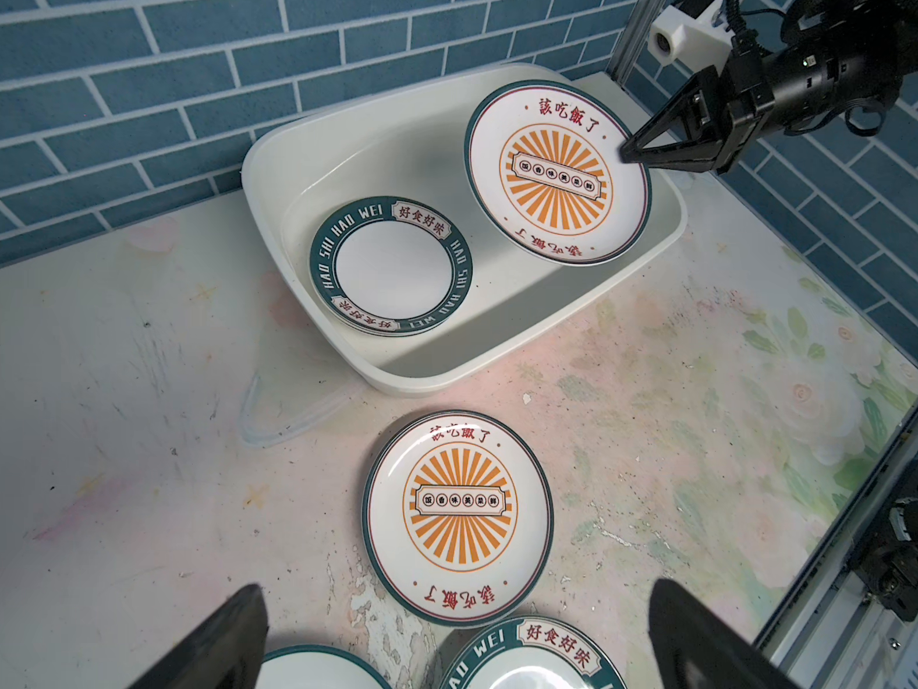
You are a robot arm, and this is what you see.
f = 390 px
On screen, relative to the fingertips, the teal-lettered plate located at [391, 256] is higher.
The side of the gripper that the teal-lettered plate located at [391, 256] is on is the left.
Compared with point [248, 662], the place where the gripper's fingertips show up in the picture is higher.
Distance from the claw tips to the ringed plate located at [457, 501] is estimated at 29.2 centimetres.
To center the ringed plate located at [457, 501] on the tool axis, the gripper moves 0.2 centimetres left and 19.4 centimetres down.
